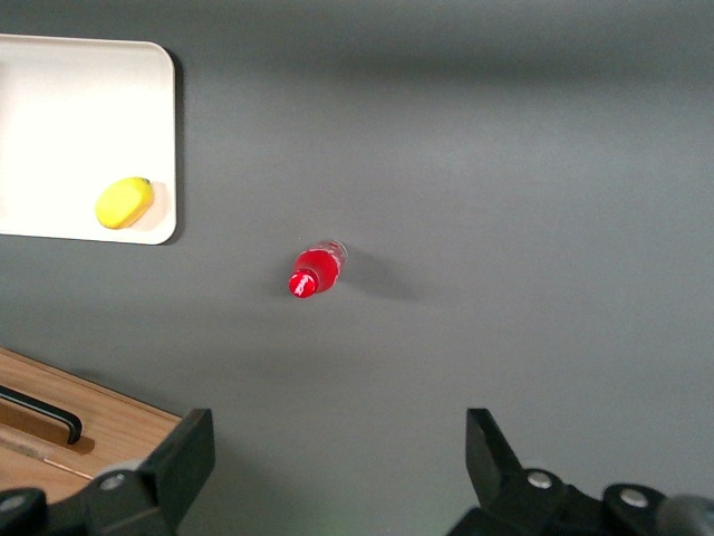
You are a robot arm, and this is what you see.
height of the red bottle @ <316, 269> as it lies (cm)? 16.8 cm
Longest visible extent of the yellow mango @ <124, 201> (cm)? 7.9 cm
